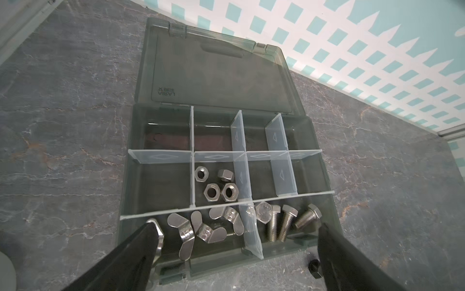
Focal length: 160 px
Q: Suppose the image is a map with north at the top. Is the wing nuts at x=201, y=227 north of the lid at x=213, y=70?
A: No
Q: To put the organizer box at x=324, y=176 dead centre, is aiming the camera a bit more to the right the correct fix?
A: Yes
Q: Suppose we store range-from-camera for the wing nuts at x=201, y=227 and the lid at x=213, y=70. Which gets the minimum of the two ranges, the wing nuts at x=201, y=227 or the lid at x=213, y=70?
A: The wing nuts
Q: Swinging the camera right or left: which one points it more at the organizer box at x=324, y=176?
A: Right
